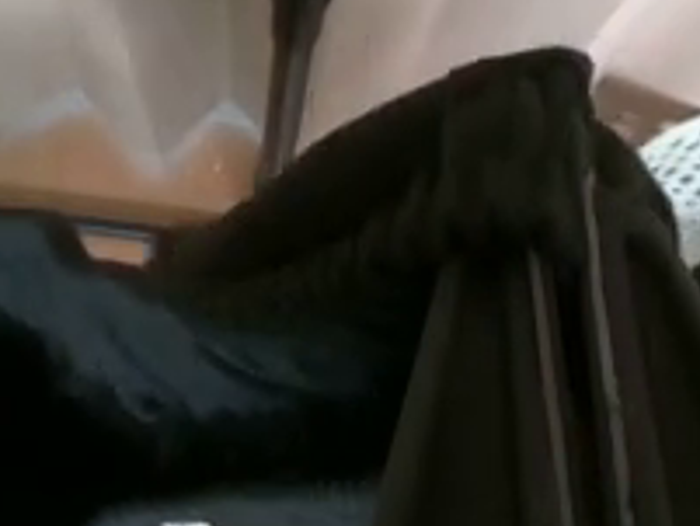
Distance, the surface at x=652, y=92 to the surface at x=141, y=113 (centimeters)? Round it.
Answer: Approx. 52 cm
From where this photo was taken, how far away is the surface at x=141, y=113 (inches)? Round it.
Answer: Approx. 47 in
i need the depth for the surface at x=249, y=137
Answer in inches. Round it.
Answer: Approx. 54 in
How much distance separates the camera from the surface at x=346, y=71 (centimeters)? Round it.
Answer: Approx. 109 cm
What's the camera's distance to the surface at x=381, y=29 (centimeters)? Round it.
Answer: Approx. 104 cm
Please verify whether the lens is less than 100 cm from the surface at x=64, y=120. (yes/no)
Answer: No
